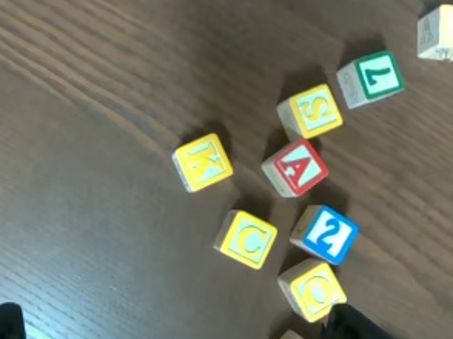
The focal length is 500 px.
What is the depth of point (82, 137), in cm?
35.4
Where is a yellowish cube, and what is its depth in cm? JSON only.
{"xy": [202, 162], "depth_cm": 32.9}
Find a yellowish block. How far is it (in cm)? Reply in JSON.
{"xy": [449, 30], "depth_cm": 35.2}
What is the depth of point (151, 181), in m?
0.355
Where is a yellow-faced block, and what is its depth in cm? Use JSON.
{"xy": [308, 111], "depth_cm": 33.8}
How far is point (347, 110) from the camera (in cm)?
37.2
